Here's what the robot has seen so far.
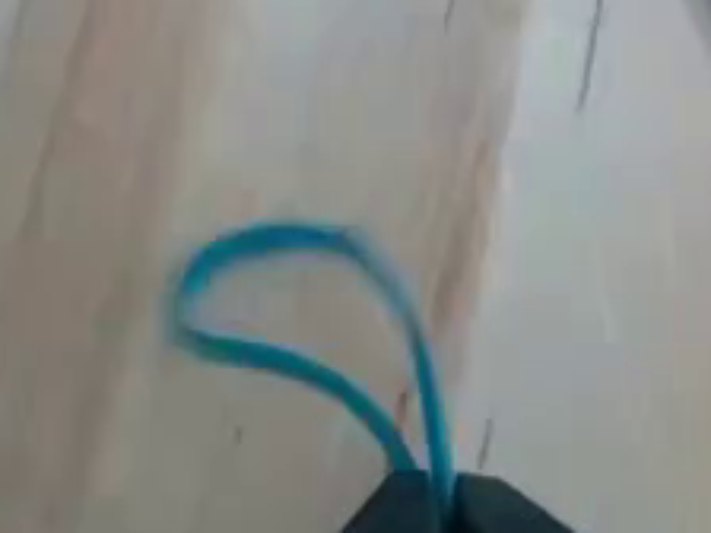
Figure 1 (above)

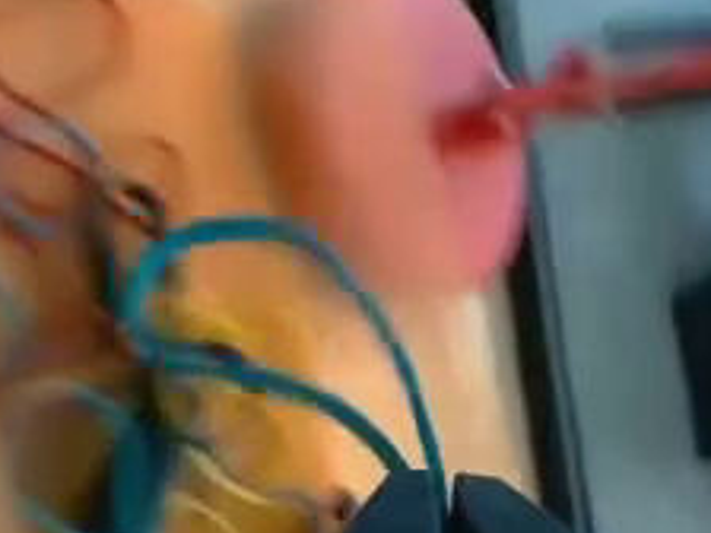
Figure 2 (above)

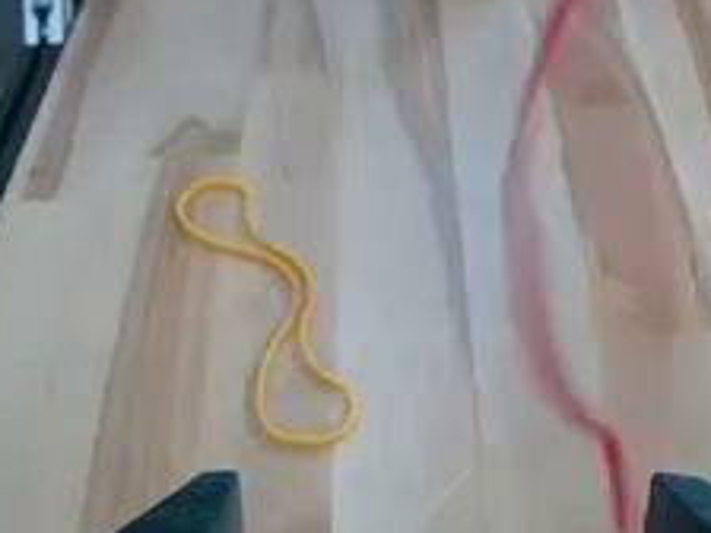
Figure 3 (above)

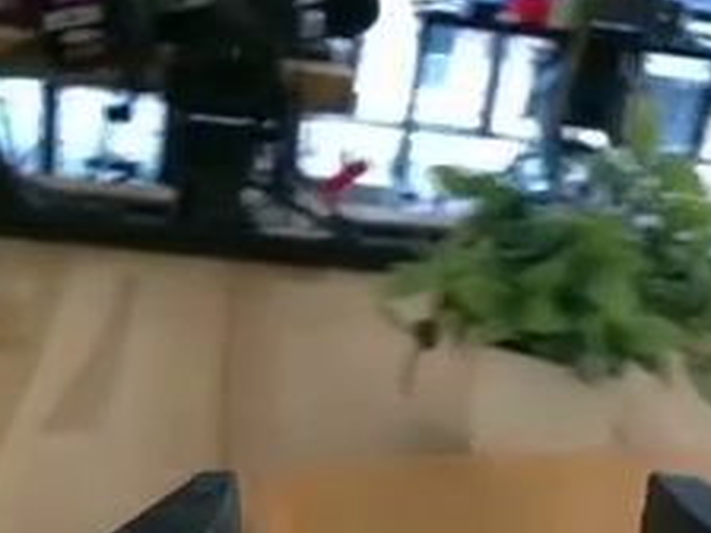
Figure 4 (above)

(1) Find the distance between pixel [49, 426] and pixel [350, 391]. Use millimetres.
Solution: 162 mm
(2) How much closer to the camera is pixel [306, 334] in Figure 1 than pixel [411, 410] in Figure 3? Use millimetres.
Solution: 190 mm
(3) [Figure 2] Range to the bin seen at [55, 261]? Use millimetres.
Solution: 303 mm
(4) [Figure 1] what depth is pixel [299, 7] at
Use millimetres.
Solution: 154 mm
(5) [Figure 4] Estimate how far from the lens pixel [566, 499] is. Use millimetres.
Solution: 376 mm
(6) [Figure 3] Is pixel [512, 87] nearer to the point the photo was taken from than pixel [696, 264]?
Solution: no
